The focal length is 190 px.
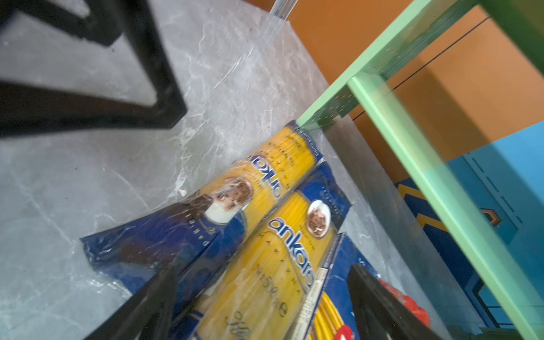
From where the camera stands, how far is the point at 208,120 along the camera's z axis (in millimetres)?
244

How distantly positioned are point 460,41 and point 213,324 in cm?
61.6

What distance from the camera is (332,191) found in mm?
276

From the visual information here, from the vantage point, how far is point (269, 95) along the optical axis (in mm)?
352

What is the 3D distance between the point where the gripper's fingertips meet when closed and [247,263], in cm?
7.1

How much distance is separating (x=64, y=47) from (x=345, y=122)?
0.521 metres

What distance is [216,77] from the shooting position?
290mm

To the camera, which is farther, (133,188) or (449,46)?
(449,46)

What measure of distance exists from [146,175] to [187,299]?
0.343ft

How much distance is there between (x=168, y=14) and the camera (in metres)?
0.292

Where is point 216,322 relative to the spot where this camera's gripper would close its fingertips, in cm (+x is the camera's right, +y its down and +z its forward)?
(-3.1, 4.7, 3.1)

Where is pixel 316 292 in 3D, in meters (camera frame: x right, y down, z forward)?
(0.051, 0.119, 0.188)

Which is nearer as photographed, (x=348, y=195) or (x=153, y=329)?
(x=153, y=329)

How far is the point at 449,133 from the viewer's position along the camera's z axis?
43.6 centimetres

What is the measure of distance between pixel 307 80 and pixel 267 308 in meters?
0.467

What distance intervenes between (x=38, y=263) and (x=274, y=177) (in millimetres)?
185

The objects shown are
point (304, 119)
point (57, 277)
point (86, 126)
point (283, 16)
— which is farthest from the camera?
point (283, 16)

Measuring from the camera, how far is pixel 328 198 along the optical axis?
26.2 centimetres

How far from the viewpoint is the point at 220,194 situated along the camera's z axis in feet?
0.556

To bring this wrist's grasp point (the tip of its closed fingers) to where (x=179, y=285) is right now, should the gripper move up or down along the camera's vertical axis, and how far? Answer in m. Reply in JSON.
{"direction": "down", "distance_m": 0.022}

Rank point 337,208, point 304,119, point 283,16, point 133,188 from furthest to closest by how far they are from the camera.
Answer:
point 283,16, point 304,119, point 337,208, point 133,188

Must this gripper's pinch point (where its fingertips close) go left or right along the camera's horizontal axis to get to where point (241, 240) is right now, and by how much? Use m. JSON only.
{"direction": "left", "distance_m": 0.020}

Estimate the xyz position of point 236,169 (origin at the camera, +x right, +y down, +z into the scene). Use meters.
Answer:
(-0.030, 0.005, 0.200)

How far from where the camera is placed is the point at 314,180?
26.3 cm

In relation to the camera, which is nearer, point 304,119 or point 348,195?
point 304,119

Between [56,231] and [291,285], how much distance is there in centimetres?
17.8

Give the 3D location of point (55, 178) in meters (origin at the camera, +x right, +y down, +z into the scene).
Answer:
(-0.152, 0.010, 0.139)
